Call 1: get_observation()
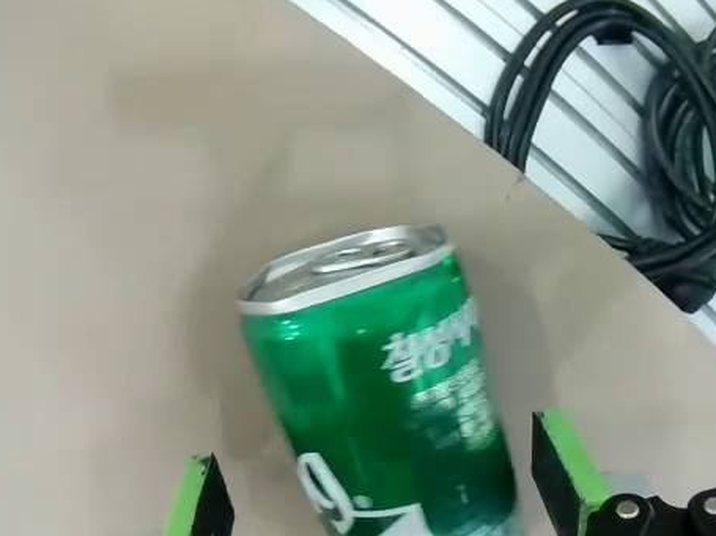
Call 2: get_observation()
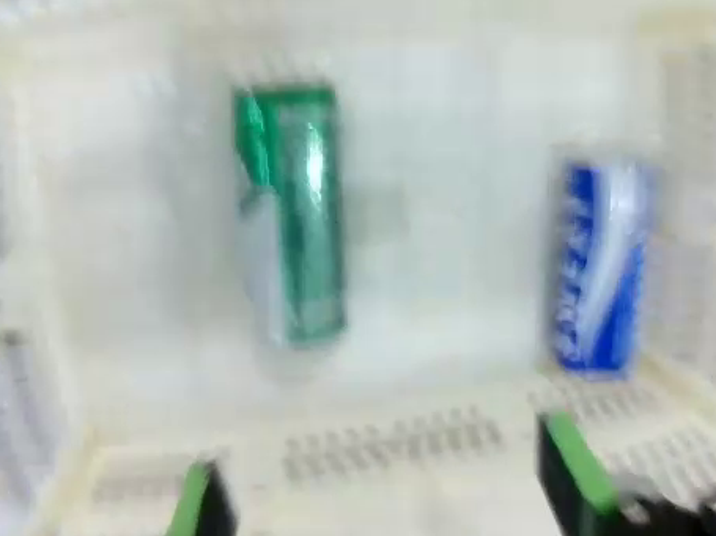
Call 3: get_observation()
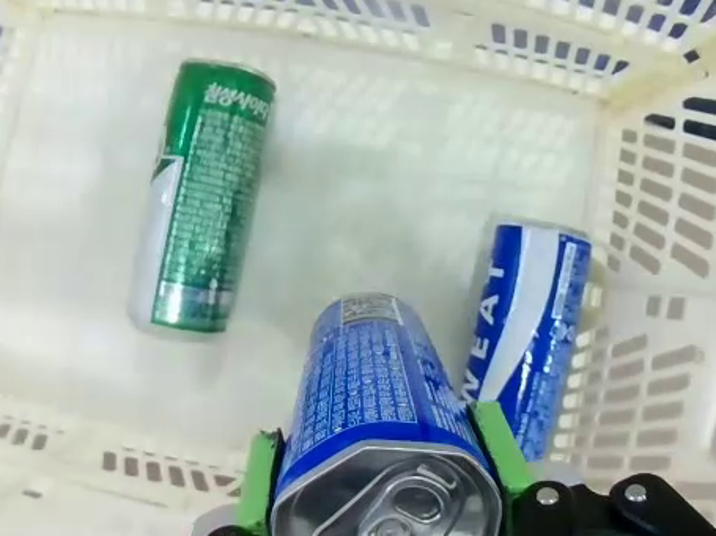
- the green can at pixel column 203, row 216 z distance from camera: 25.6 cm
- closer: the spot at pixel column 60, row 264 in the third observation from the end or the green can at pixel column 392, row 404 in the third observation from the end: the green can at pixel column 392, row 404 in the third observation from the end
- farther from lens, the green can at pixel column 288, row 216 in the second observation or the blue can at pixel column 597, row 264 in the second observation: the blue can
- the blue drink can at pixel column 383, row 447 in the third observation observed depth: 10.1 cm
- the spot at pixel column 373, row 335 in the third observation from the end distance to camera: 9.3 cm
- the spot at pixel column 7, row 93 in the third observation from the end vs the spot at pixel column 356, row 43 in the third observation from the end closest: the spot at pixel column 7, row 93 in the third observation from the end
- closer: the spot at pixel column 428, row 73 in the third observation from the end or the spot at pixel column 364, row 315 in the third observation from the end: the spot at pixel column 364, row 315 in the third observation from the end
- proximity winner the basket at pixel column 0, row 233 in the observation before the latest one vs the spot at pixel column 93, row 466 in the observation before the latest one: the basket at pixel column 0, row 233 in the observation before the latest one
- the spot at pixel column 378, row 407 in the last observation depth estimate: 11.7 cm
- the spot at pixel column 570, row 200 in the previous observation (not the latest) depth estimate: 31.8 cm
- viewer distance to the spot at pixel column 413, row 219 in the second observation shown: 32.6 cm
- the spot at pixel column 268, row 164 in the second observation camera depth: 25.9 cm
